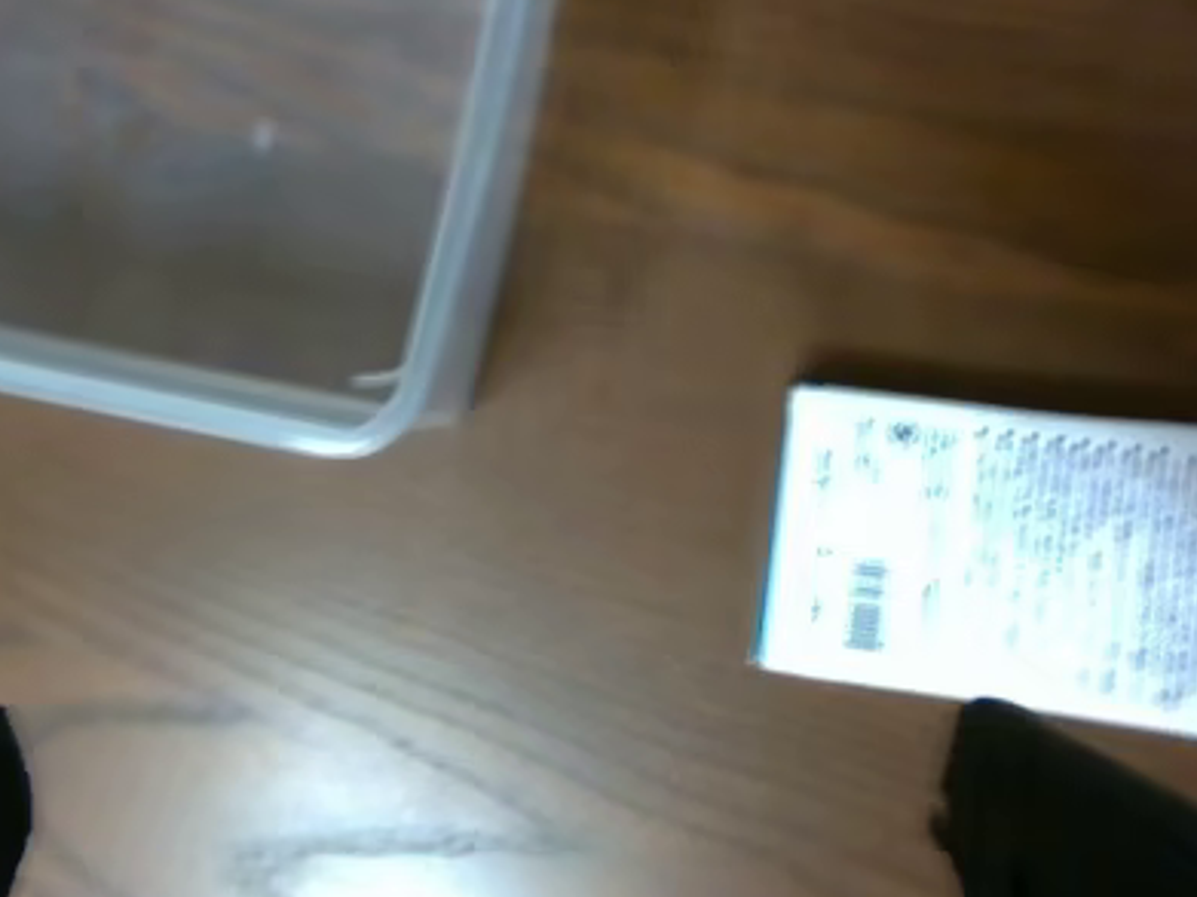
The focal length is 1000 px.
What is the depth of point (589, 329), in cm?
29.9
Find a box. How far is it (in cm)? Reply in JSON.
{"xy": [1088, 574], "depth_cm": 24.6}
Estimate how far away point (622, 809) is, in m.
0.289
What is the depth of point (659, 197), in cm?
29.7
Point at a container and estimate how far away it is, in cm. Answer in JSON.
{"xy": [47, 148], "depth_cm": 34.3}
